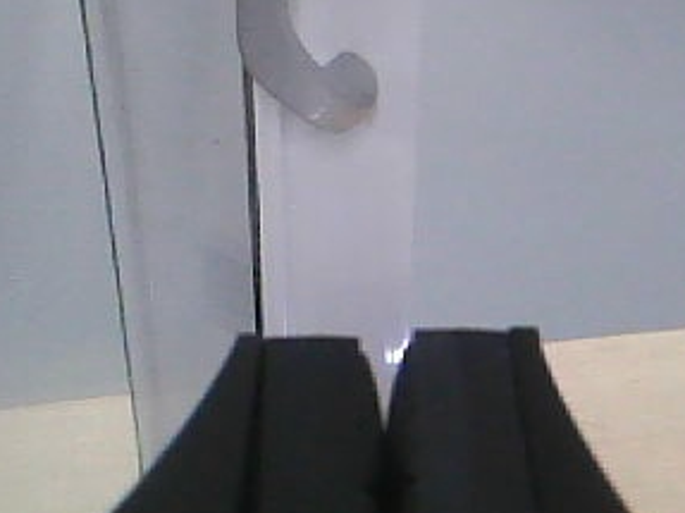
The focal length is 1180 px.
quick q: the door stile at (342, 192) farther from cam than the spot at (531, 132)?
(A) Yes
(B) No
B
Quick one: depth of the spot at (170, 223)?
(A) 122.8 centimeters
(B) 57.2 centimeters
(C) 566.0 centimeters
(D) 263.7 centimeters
B
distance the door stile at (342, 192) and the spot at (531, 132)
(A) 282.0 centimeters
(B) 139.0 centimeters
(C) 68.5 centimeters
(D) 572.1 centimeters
B
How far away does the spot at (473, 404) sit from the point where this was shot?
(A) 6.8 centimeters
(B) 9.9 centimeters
B
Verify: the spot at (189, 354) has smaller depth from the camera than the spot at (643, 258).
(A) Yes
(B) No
A
